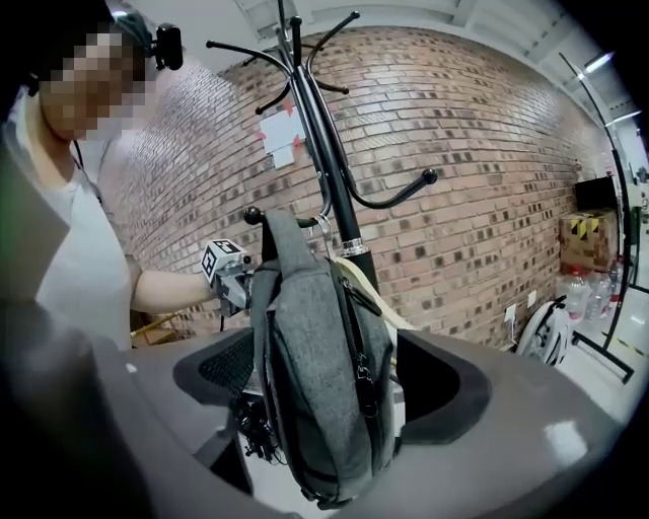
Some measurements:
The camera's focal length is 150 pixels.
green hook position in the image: no green hook visible
point (420, 153) depth estimate: 20 inches
estimated depth of point (344, 213): 9 inches
hook pixel: (251, 215)
